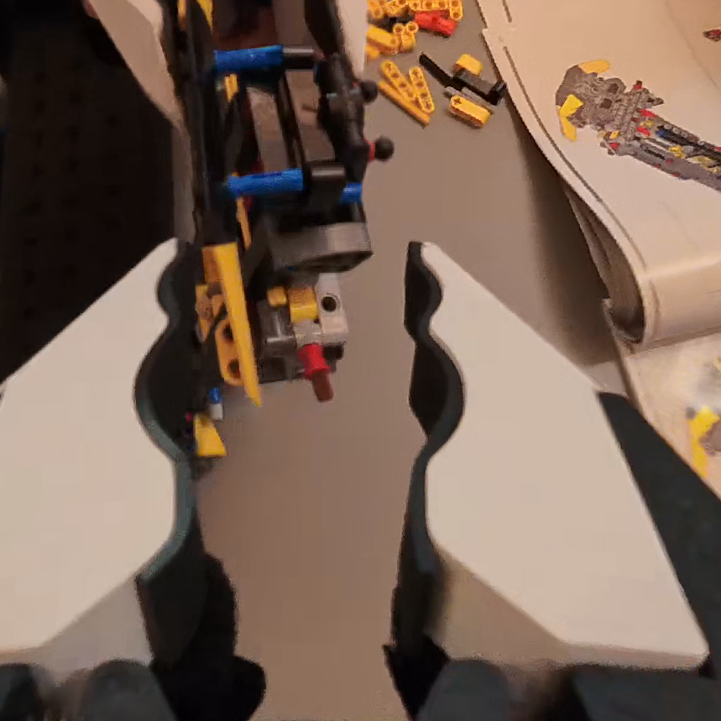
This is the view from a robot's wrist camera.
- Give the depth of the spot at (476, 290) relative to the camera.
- 12 cm.
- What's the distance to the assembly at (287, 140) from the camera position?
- 15 cm.
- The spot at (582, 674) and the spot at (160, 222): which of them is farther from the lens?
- The spot at (160, 222).
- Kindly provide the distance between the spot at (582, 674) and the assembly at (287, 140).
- 13 cm.
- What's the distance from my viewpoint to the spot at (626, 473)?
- 8 cm.
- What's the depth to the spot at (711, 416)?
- 36 cm.
